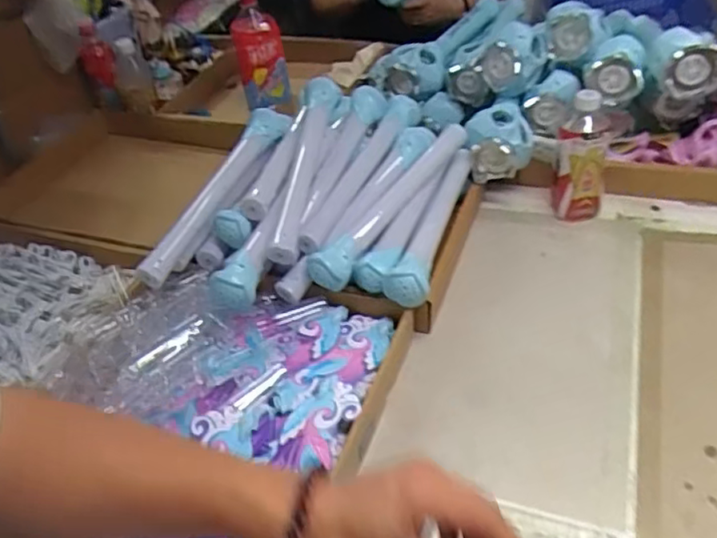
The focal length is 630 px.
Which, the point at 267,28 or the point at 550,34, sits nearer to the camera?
the point at 550,34

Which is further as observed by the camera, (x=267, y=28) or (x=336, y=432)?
(x=267, y=28)

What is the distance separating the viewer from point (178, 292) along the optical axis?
790 millimetres

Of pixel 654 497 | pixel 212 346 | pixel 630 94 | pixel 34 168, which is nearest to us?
pixel 654 497

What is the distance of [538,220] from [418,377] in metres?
0.334

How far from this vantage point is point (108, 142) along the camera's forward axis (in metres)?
1.159

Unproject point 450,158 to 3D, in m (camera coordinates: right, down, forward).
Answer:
(0.132, -0.159, 0.900)

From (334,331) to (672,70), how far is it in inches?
21.84

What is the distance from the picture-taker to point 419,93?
3.399ft

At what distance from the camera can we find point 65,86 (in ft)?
3.574

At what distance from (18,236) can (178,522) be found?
74.9 cm

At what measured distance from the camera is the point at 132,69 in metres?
1.122

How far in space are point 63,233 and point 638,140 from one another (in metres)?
0.865

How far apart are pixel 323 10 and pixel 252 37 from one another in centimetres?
33.8

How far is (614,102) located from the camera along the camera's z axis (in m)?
0.882

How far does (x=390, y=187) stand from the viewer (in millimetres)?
841

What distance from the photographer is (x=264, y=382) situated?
2.214 feet

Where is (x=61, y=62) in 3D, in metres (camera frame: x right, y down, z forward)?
(-0.504, -0.350, 1.061)

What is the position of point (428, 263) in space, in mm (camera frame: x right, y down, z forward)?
(84, -6, 754)

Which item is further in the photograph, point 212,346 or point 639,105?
point 639,105

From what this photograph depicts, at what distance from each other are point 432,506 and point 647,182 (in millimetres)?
749

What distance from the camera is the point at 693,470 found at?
60.8 cm

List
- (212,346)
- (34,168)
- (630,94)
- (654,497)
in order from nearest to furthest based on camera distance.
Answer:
1. (654,497)
2. (212,346)
3. (630,94)
4. (34,168)
